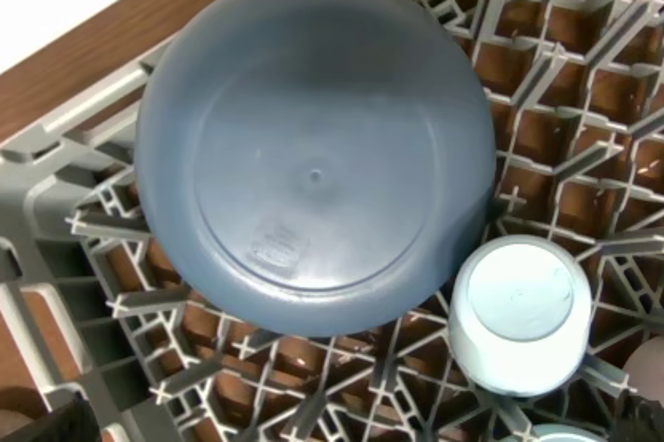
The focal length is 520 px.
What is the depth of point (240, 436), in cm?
33.5
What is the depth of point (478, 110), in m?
0.255
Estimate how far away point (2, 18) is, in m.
0.399
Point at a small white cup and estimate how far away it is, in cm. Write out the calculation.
Location: (521, 294)
Opposite edges: (450, 307), (590, 323)
Apparent span = sqrt((590 - 450)^2 + (323 - 307)^2) = 141 px
Actual span ≈ 6.1 cm
Depth = focal length * actual span / apparent span = 520 * 6.1 / 141 = 22.5 cm
